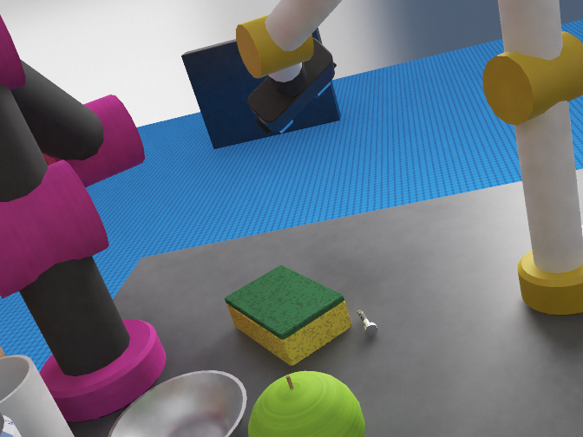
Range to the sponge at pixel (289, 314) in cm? 57.5 centimeters
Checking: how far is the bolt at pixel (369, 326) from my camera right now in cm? 56.5 centimeters
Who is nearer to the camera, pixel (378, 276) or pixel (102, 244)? pixel (102, 244)
